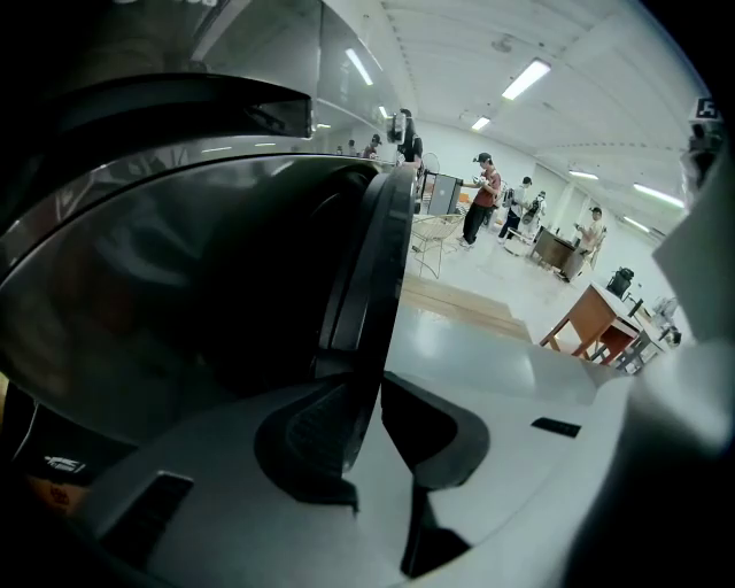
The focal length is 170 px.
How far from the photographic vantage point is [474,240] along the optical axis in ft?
9.780

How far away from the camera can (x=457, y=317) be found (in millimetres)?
1175

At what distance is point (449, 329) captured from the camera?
0.927 metres

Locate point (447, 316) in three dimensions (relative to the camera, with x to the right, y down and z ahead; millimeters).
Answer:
(559, 174, 1160)

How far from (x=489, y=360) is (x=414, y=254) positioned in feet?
5.471

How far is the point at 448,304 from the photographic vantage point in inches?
50.33

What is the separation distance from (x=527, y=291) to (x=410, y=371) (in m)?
2.360

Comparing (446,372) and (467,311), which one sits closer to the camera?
(446,372)

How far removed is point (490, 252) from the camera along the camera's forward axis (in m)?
2.758

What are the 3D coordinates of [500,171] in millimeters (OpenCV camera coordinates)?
(3419, -3130, 3312)

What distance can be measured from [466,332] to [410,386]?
101.9 cm

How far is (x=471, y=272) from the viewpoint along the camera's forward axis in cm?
204.7

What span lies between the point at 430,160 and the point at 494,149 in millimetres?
2303

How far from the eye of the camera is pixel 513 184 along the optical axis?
10.871 ft

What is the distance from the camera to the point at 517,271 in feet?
7.565

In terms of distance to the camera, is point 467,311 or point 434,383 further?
point 467,311

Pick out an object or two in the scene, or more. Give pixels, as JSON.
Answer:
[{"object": "door", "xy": [368, 264]}]
